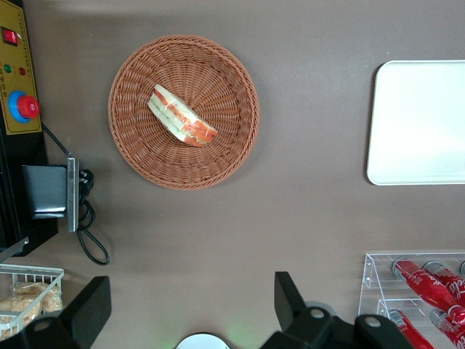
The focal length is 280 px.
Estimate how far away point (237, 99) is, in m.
0.577
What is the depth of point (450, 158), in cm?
63.0
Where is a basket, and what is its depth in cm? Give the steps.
Pixel: (221, 81)
Edges: (183, 35), (183, 189)
Span in the image = 189 − 35 = 154 px
Physical span ≈ 29.1 cm
Depth = focal length × physical span ÷ span in the image = 280 × 29.1 ÷ 154 = 52.9 cm
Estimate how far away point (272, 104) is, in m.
0.598
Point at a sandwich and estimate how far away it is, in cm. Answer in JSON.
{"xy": [182, 117], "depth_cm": 48.6}
